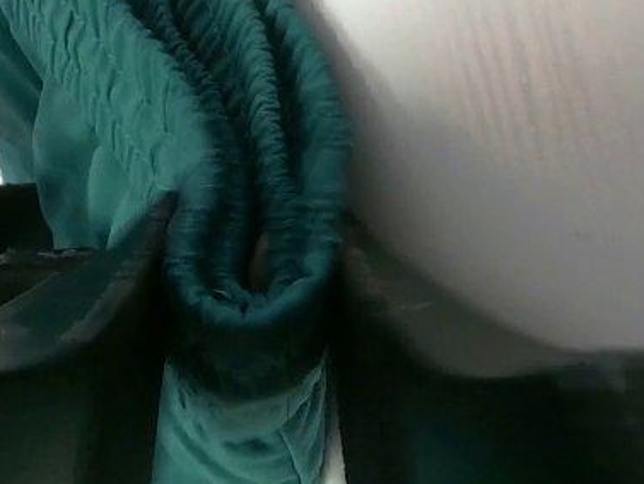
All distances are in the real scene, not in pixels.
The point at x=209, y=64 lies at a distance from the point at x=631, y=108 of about 10.4 centimeters.
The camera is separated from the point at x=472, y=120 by 13.2 centimeters.
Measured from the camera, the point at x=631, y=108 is 10.6 centimeters away.
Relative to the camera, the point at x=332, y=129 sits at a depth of 14.5 centimeters.
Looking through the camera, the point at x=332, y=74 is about 16.4 centimeters away.
